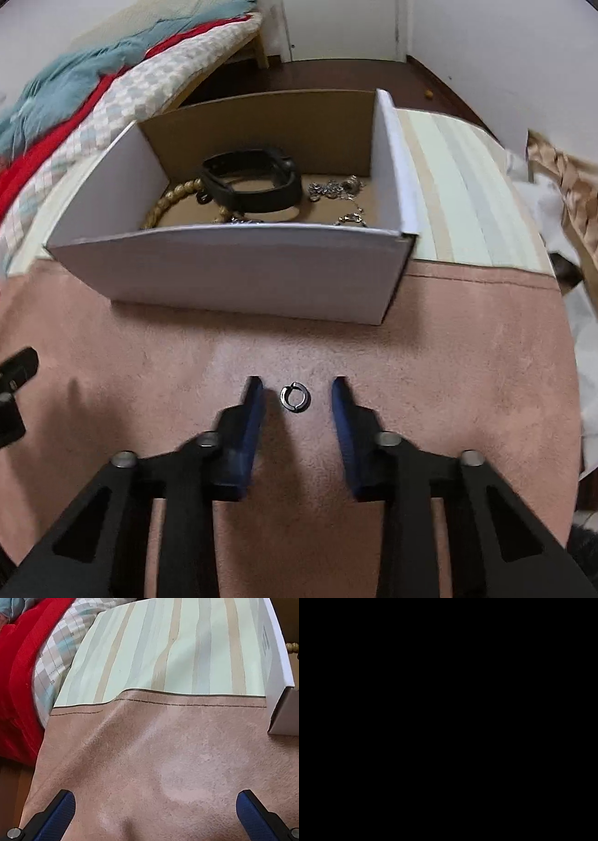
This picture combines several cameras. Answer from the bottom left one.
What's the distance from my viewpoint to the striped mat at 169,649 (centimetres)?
21.5 centimetres.
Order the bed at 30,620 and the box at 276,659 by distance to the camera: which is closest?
The box.
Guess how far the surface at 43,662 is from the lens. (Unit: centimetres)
26.1 centimetres.
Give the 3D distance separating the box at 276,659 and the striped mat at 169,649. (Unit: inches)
5.1 inches.
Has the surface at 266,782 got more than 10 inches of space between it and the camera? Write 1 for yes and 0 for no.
0
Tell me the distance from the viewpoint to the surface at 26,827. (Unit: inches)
2.6 inches.
